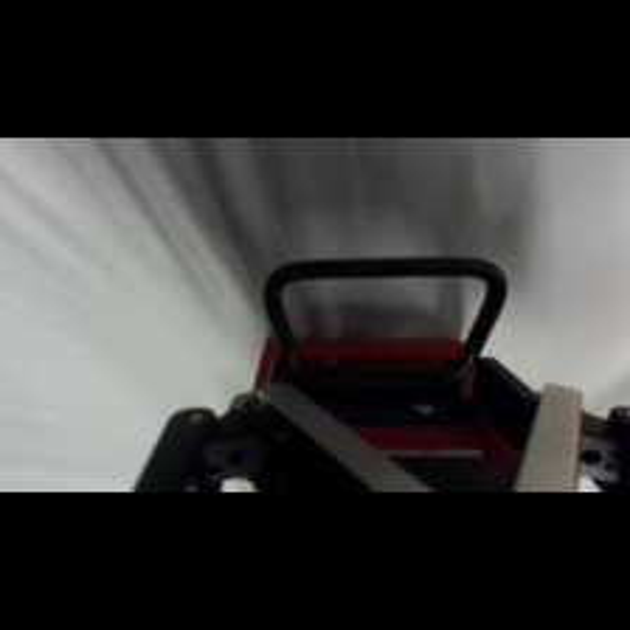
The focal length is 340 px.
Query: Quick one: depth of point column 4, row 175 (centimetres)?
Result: Depth: 15.4 centimeters.
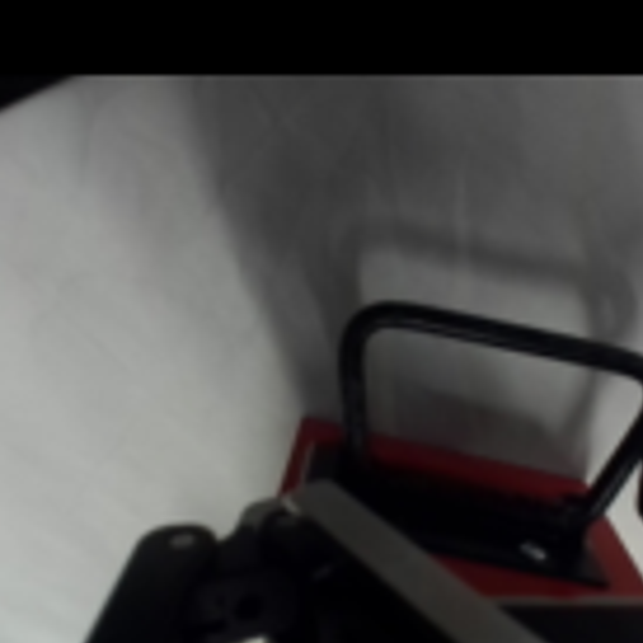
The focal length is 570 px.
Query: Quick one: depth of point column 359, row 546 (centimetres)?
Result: Depth: 8.8 centimeters.
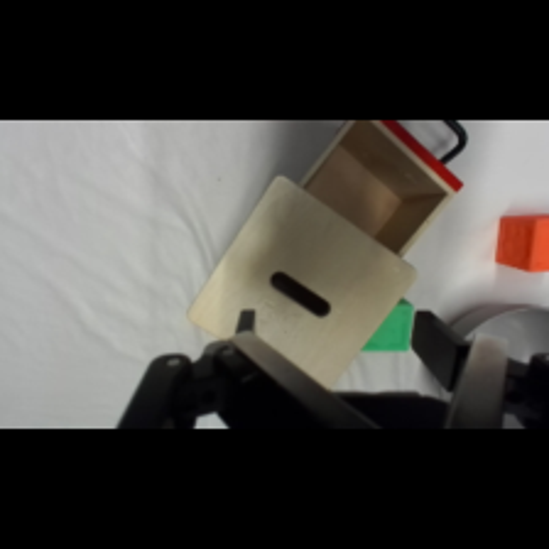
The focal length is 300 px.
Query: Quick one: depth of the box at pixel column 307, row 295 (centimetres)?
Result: Depth: 25.8 centimeters.
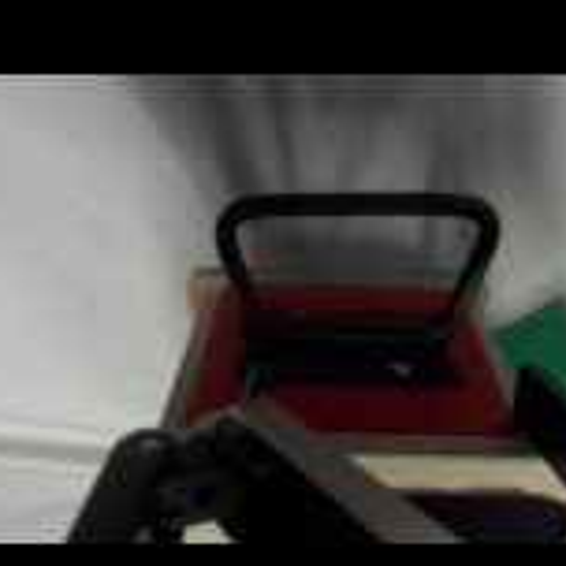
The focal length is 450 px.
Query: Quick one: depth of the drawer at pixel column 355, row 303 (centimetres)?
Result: Depth: 18.6 centimeters.
